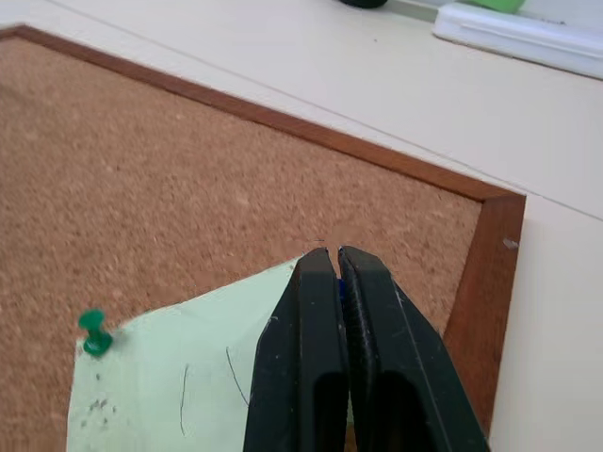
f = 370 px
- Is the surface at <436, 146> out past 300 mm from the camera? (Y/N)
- N
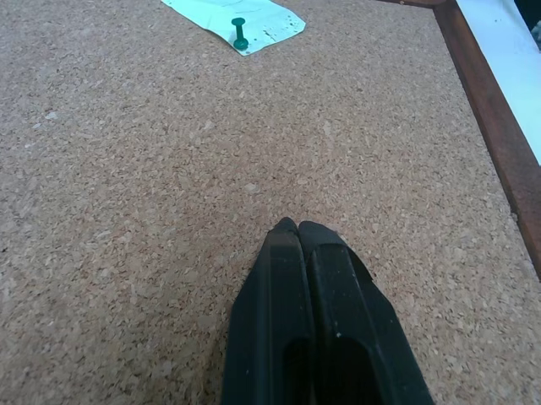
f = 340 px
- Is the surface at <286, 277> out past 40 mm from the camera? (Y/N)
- Y
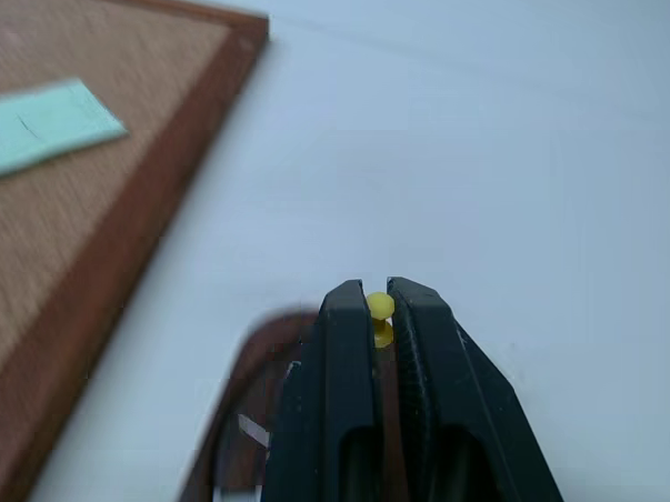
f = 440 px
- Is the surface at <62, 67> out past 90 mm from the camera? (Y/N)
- Y
